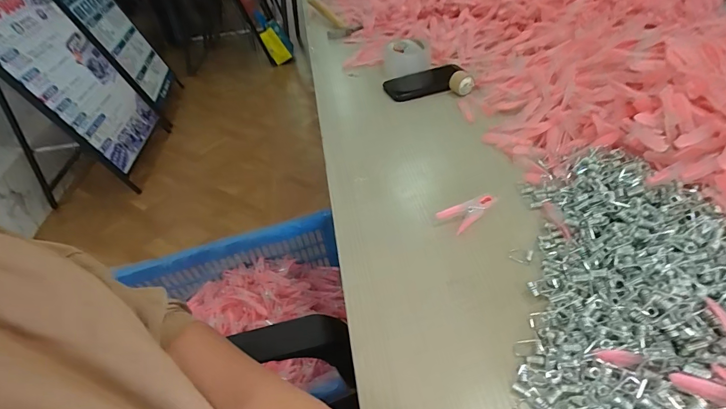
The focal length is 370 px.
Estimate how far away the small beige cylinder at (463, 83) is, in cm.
64.7
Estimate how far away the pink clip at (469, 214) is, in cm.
43.4
